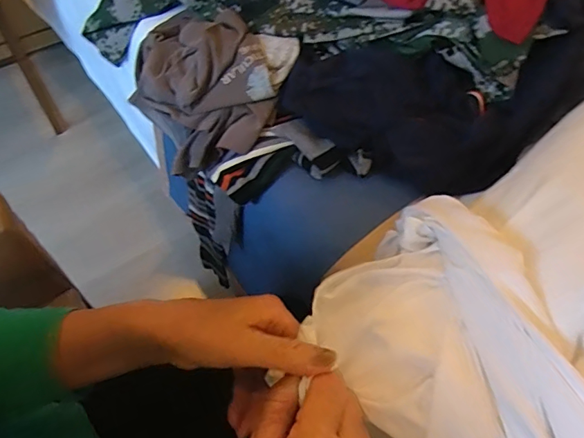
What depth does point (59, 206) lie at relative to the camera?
1211 millimetres

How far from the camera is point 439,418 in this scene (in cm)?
29.4

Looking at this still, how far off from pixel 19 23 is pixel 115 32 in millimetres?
841

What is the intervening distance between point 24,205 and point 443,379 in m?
1.245

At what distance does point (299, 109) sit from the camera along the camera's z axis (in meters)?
0.577

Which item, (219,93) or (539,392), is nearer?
(539,392)

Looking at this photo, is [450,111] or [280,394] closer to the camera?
[280,394]

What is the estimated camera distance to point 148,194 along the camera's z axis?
3.995ft

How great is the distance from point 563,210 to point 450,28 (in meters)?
0.299

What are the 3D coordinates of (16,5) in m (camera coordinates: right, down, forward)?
(-0.854, -0.664, 1.281)

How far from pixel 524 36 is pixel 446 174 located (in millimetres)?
173

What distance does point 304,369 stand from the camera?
0.305 m

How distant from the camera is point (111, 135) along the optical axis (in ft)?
4.276

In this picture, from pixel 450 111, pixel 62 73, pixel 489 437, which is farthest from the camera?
pixel 62 73

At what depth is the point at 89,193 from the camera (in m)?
1.229

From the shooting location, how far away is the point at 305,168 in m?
0.574

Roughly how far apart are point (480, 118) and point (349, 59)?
0.172m

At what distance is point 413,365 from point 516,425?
6.6 centimetres

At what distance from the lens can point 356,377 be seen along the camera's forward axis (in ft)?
1.039

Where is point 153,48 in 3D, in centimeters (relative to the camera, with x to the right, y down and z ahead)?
(-21.5, -26.5, 66.1)

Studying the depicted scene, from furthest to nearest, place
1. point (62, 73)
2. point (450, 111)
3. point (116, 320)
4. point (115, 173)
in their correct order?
point (62, 73), point (115, 173), point (450, 111), point (116, 320)

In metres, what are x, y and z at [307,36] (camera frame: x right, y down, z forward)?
(0.020, -0.251, 0.595)

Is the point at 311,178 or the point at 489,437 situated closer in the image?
the point at 489,437
